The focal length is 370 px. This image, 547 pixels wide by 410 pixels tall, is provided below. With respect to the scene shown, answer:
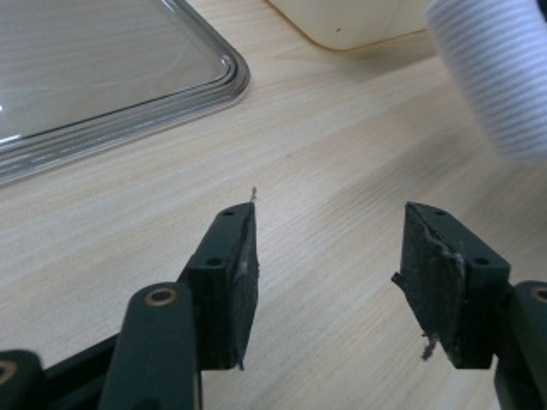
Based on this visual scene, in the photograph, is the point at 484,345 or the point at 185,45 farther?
the point at 185,45

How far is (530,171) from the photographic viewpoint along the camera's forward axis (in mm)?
239

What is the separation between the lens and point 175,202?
162mm

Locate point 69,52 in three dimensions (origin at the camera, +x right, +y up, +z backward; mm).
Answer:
(-105, 79, -198)

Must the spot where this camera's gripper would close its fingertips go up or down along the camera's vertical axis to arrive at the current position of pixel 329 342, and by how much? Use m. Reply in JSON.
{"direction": "down", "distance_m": 0.046}

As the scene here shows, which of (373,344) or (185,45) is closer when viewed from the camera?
(373,344)

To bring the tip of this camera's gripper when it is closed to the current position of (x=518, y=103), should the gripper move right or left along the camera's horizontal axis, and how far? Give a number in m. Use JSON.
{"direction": "right", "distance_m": 0.072}

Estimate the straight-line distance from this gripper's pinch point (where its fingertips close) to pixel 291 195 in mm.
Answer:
68

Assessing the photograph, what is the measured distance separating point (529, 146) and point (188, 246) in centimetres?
13.6

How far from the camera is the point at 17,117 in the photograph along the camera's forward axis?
16.8 centimetres

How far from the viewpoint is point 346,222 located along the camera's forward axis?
17.7cm

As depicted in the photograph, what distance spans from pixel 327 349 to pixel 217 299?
81 mm

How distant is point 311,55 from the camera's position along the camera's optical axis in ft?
0.83

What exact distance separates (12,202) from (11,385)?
0.371ft

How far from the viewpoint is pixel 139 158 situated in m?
0.17

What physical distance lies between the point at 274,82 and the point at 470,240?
0.575 ft

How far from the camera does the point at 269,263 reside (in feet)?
0.51

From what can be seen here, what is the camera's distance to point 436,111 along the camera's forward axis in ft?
0.83

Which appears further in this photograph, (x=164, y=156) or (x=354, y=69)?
(x=354, y=69)

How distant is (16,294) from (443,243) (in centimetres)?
13.3

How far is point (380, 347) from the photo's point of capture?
0.14 meters

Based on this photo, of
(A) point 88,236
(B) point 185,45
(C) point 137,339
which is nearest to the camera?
(C) point 137,339

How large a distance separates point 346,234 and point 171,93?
0.382 feet

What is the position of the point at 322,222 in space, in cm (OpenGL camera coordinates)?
(2.3, -0.8, -17.4)

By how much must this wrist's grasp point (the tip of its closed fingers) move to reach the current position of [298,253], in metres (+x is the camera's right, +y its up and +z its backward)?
(-0.007, -0.014, -0.049)

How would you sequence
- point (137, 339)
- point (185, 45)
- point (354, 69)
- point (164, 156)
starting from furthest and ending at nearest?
point (354, 69)
point (185, 45)
point (164, 156)
point (137, 339)

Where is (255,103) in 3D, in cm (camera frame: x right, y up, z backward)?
(-1.0, 5.8, -21.2)
